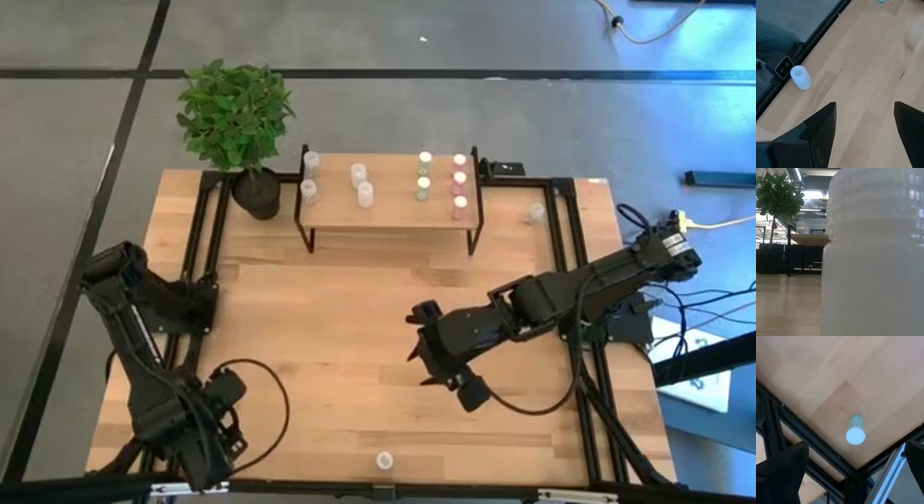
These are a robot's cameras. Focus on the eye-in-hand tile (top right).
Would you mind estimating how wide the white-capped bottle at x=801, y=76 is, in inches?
1.3 in

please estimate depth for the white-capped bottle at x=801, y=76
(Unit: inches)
11.7 in

